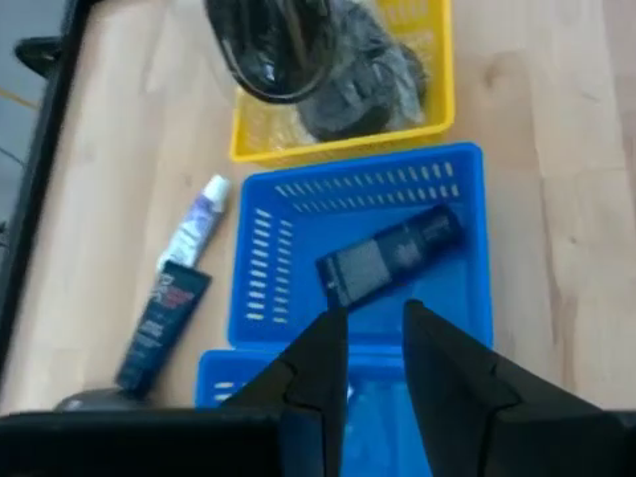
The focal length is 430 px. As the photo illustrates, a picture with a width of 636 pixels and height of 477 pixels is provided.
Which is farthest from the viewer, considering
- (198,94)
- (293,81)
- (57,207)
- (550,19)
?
(57,207)

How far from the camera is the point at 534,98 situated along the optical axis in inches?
10.97

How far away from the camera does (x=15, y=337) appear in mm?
438

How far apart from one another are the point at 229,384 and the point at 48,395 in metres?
0.228

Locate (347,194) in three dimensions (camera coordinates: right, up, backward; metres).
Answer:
(0.020, 0.030, -0.289)

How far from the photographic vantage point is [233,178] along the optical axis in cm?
37.1

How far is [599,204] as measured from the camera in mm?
245

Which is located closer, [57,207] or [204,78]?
[204,78]

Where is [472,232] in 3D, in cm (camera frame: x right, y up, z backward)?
(8.5, 0.3, -23.3)

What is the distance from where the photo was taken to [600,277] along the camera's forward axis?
0.772ft

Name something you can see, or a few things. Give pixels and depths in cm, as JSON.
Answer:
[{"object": "blue tray", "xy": [461, 285], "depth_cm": 26.3}, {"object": "dark tube", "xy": [391, 255], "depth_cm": 26.8}]

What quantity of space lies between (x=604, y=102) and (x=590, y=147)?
0.031 metres

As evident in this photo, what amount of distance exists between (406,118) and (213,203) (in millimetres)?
168

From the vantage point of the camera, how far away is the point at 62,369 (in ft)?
1.302

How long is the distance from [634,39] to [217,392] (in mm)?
343

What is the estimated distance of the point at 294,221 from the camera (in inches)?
12.73

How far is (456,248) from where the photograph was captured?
0.263 m

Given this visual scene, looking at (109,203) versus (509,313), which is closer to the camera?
(509,313)
